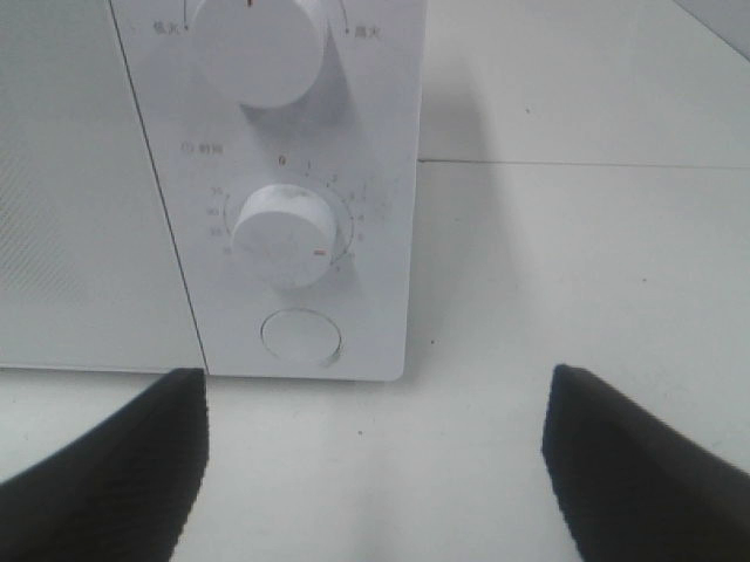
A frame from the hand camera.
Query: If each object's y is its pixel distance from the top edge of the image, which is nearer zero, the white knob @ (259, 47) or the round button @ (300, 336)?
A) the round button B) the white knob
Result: B) the white knob
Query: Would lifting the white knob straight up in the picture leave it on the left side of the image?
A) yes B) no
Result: A) yes
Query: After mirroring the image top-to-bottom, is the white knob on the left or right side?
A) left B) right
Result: A) left
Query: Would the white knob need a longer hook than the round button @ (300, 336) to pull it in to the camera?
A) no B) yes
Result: A) no
